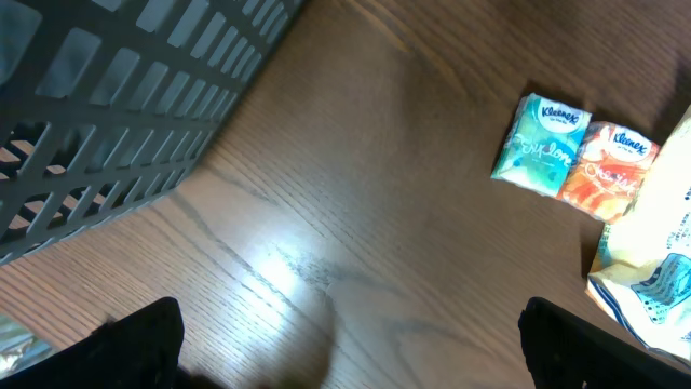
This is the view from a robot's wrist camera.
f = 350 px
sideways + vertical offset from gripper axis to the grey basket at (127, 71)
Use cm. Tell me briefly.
You'd move 9.6 cm to the left and 5.4 cm up.

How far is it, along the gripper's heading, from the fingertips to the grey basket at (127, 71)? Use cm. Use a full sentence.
Along the gripper's pointing direction, the grey basket at (127, 71) lies ahead of the fingertips by 9.0 cm.

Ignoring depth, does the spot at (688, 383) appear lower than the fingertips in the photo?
Yes.

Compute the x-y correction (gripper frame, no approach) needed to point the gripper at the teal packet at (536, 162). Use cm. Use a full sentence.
It's 15.4 cm to the right and 2.9 cm down in the gripper's frame.

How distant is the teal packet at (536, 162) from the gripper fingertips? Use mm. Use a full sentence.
The teal packet at (536, 162) is located 252 mm from the end effector's fingertips.

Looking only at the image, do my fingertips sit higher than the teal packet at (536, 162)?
No.

